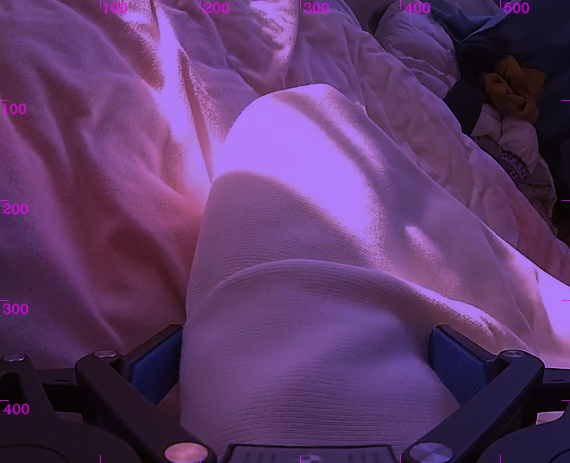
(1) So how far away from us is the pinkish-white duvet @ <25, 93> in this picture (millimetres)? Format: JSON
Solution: {"answer_mm": 161}
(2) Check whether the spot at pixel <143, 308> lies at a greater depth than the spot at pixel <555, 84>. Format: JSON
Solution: {"answer": false}
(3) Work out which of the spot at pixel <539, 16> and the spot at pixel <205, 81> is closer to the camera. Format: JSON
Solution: {"answer": "spot at pixel <205, 81>"}
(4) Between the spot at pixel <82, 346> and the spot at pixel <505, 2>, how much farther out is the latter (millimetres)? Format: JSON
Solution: {"answer_mm": 1136}
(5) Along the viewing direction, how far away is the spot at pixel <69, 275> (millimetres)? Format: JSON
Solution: {"answer_mm": 143}
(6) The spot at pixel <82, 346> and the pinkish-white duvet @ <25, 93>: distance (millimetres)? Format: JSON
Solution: {"answer_mm": 119}
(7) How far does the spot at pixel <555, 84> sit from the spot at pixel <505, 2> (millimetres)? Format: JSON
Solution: {"answer_mm": 375}
